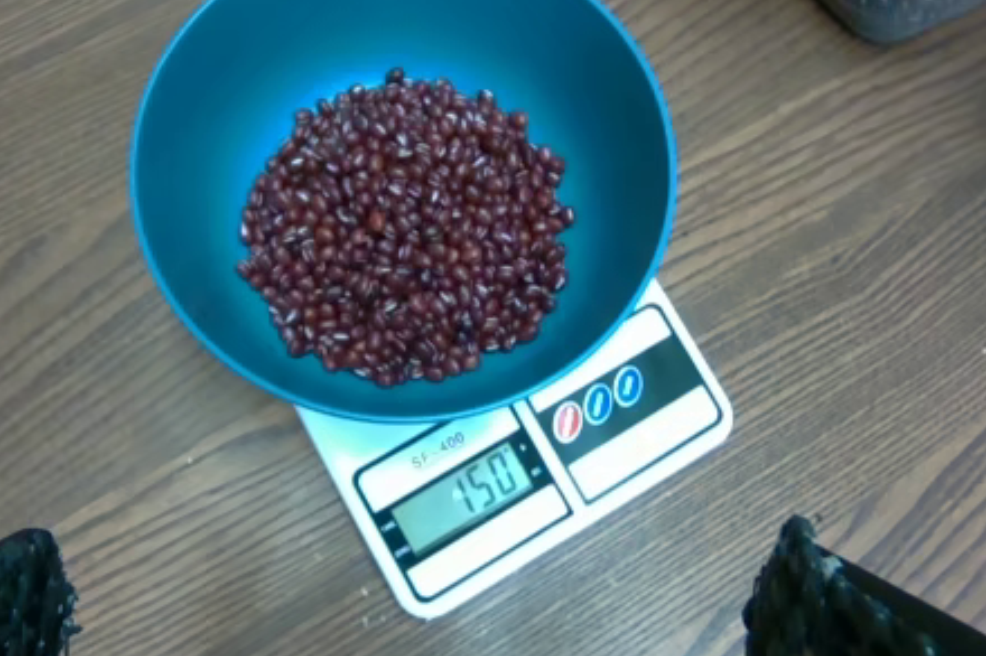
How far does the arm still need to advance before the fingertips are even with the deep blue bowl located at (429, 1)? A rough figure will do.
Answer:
22 cm.
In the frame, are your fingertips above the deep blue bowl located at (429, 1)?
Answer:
No.
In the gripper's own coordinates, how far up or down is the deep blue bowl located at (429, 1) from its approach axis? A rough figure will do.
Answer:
6 cm up.
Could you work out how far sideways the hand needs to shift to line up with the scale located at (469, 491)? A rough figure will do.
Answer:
2 cm to the right.
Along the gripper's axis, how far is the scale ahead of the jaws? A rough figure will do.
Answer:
15 cm.
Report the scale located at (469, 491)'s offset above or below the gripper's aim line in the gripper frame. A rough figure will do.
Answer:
11 cm down.
